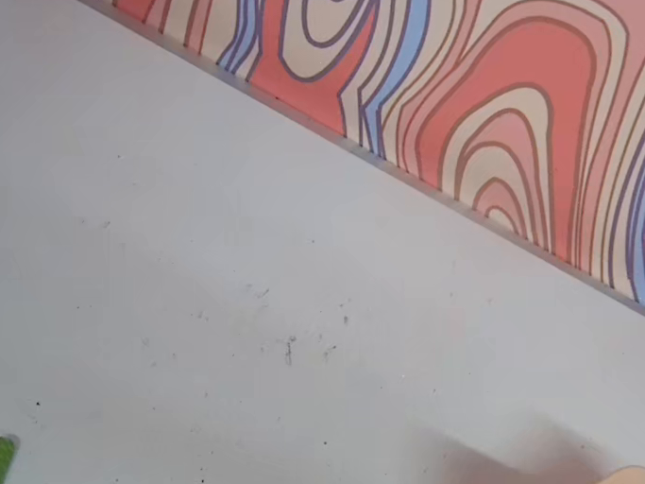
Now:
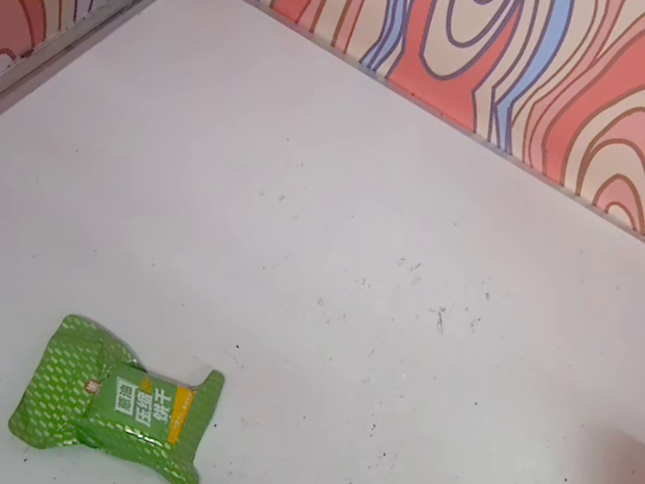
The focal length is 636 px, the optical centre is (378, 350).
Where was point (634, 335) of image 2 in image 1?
[507, 349]
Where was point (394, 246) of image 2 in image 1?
[240, 271]
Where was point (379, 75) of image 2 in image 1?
[237, 78]
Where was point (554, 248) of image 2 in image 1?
[424, 260]
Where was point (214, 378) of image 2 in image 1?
[1, 446]
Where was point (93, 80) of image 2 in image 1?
out of view
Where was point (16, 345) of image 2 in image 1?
out of view
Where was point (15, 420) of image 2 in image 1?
out of view
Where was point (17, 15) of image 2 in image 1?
out of view
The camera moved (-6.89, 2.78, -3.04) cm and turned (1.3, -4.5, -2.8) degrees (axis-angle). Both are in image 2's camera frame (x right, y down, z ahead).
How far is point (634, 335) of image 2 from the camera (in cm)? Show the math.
In image 1: (507, 349)
Lens distortion: small
Without the rotation = (507, 349) rotated by (-1.3, 4.5, 2.8) degrees = (560, 371)
Shift in x = 560 - 634 = -74 px
Pixels from centre = 560 - 378 = 182 px
Depth = (focal length * move right - pixels from centre * move ahead) / shift = (636 * (-6.89) - 182 * (-3.04)) / (-74) = (-4382.04 - (-553.28)) / (-74) = -3828.76 / (-74) = 51.7 cm
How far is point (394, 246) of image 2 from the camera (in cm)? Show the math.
In image 1: (240, 271)
Lens distortion: small, but non-square pixels can throw off triangulation
Depth by eye ~ 47.0 cm
